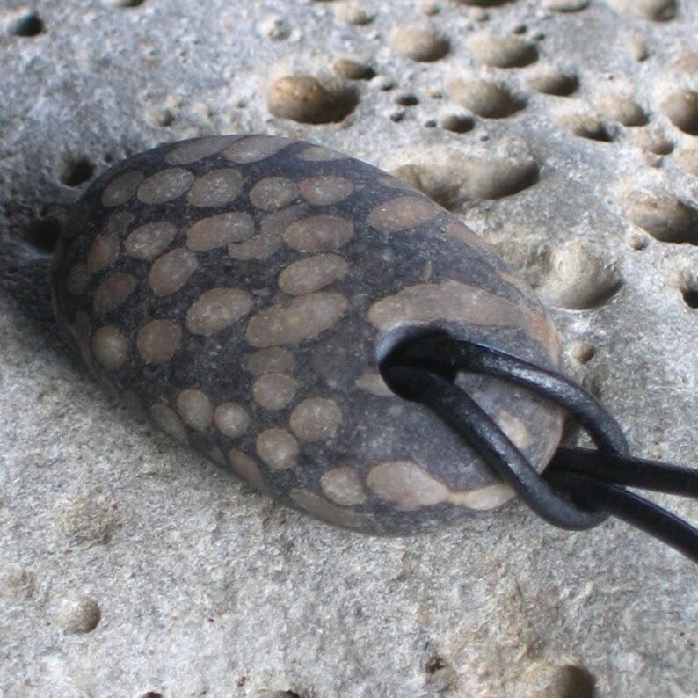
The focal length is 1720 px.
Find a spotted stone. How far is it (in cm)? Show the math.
Location: (296, 325)
Edge pixels: (75, 206), (549, 455)
Size in the image = sqrt((549 - 75)^2 + (455 - 206)^2) = 535 px
Real size: about 4.2 cm
Depth = focal length * real size / size in the image = 1720 * 4.2 / 535 = 13.5 cm
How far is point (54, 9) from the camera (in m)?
0.173
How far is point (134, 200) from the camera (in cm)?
14.3
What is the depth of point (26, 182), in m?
0.160
